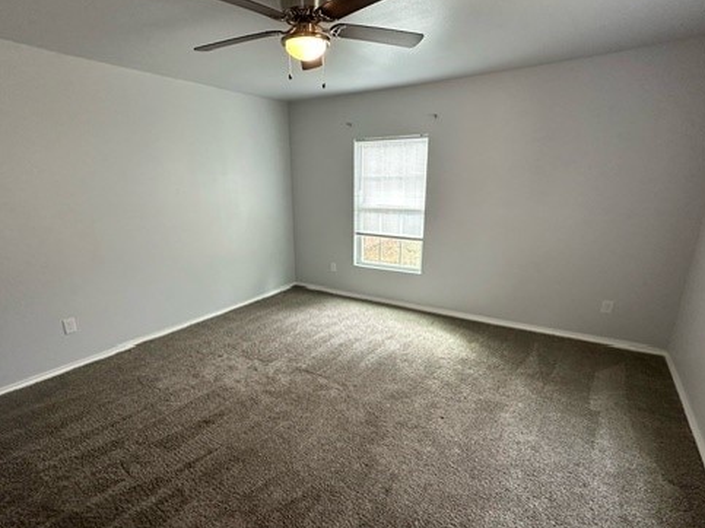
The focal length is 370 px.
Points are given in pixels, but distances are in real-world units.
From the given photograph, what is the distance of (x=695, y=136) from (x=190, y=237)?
171 inches

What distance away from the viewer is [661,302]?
3215 millimetres

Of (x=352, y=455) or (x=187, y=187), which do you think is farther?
(x=187, y=187)

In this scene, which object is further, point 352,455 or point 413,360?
point 413,360

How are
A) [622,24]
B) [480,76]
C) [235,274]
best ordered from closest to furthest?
[622,24], [480,76], [235,274]

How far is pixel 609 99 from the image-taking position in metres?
3.17

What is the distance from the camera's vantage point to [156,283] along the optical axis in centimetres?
350

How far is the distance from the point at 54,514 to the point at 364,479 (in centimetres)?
147

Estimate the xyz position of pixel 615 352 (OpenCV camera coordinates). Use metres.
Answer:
(2.25, 0.78, 3.30)

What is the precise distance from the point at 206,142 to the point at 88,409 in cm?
273

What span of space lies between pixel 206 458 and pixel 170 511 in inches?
13.7

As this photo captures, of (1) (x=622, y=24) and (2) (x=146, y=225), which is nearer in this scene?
(1) (x=622, y=24)

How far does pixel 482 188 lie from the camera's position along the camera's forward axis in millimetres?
3821

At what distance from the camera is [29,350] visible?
2.61 m

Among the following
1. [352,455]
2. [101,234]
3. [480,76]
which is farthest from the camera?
[480,76]

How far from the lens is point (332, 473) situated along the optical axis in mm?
1852

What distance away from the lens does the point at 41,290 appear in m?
2.66

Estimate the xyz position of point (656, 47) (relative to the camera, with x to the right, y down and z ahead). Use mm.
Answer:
(2196, -1564, 2975)

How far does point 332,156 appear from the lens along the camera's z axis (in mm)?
4619

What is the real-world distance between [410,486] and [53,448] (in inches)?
80.4

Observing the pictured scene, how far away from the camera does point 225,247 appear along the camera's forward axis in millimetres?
4187

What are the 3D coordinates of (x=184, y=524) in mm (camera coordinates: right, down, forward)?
(-759, 1175, 1520)

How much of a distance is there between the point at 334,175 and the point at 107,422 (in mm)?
3507
